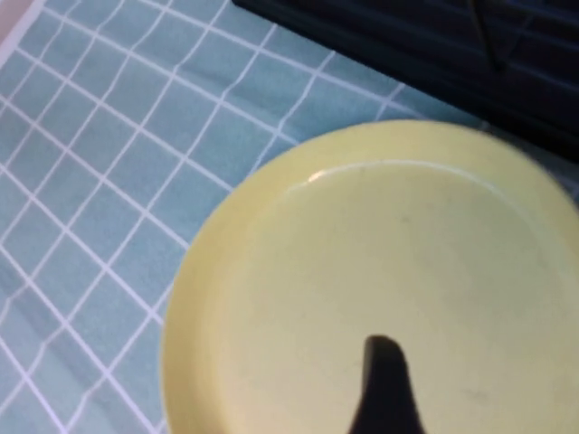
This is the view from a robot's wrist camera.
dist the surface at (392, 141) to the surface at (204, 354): 15.1 cm
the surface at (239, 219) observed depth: 30.8 cm
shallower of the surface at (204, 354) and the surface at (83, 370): The surface at (204, 354)
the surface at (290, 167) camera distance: 30.1 cm
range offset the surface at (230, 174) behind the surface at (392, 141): 6.0 cm
